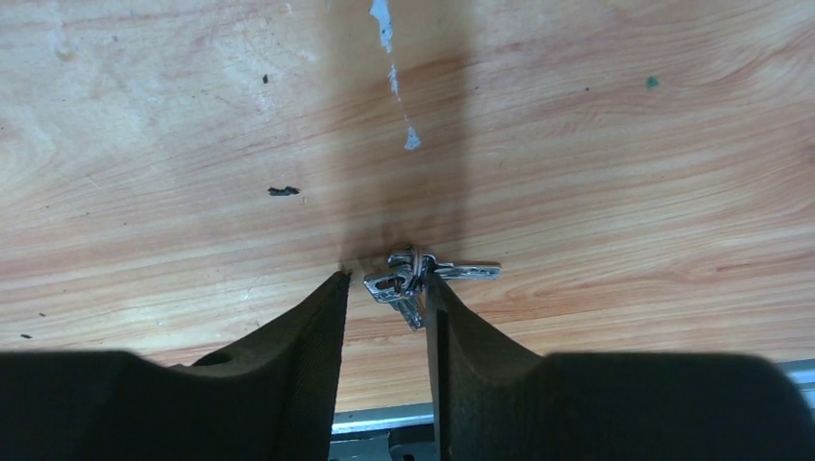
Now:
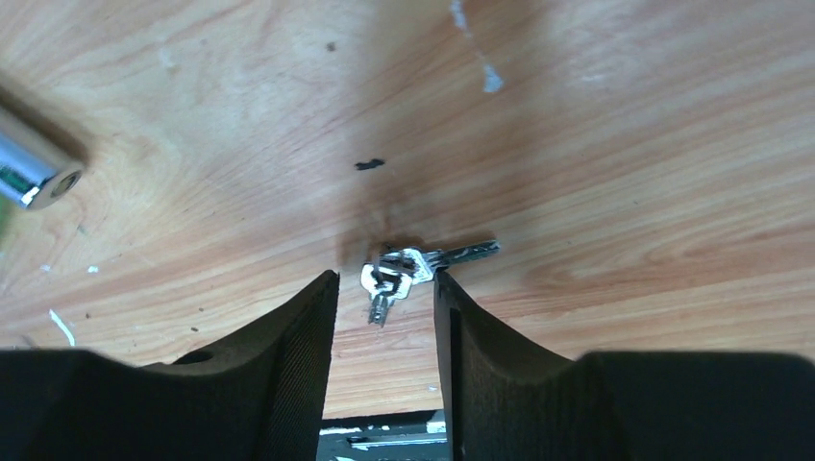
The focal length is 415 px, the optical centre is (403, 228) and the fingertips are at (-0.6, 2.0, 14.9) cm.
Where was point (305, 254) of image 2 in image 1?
[192, 266]
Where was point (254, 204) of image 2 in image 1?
[142, 211]
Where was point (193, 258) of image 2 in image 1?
[46, 258]
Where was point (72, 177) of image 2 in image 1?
out of view
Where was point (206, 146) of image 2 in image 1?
[92, 143]
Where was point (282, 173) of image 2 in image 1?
[183, 185]
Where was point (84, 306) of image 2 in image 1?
out of view
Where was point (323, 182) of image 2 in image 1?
[229, 201]
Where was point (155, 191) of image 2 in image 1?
[6, 179]
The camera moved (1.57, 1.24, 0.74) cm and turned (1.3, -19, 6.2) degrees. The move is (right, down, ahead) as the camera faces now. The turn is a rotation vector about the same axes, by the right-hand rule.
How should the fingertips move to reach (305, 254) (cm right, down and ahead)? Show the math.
Match in image 1: (192, 266)
Lens distortion: small
Corrected for the turn = (192, 266) rotated by (-1.3, 19, -6.2) degrees = (350, 285)
Shift in x = 350 - 305 = 45 px
Pixels from centre = 350 - 403 = -53 px
Depth = (focal length · move right - pixels from centre · move ahead) / shift = (415 · 1.57 - (-53) · 0.74) / 45 = (651.55 - (-39.22)) / 45 = 690.77 / 45 = 15.4 cm
Right of the camera = (x - centre x) · depth / focal length = (305 - 403) · 15.4 / 415 = -3.6 cm
Down from the camera = (y - centre y) · depth / focal length = (254 - 228) · 15.4 / 415 = 1.0 cm
Offset = (right, down, depth) - fingertips = (-3.6, 1.0, 15.4) - (-0.6, 2.0, 14.9) = (-3.0, -1.0, 0.5) cm
Would the fingertips close on that exact spot? maybe
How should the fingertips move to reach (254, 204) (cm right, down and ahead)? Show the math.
Match in image 1: (142, 211)
Lens distortion: small
Corrected for the turn = (142, 211) rotated by (-1.3, 19, -6.2) degrees = (306, 240)
Shift in x = 306 - 254 = 52 px
Pixels from centre = 306 - 403 = -97 px
Depth = (focal length · move right - pixels from centre · move ahead) / shift = (415 · 1.57 - (-97) · 0.74) / 52 = (651.55 - (-71.78)) / 52 = 723.33 / 52 = 13.9 cm
Right of the camera = (x - centre x) · depth / focal length = (254 - 403) · 13.9 / 415 = -5.0 cm
Down from the camera = (y - centre y) · depth / focal length = (204 - 228) · 13.9 / 415 = -0.8 cm
Offset = (right, down, depth) - fingertips = (-5.0, -0.8, 13.9) - (-0.6, 2.0, 14.9) = (-4.4, -2.8, -1.0) cm
Would the fingertips close on that exact spot? no
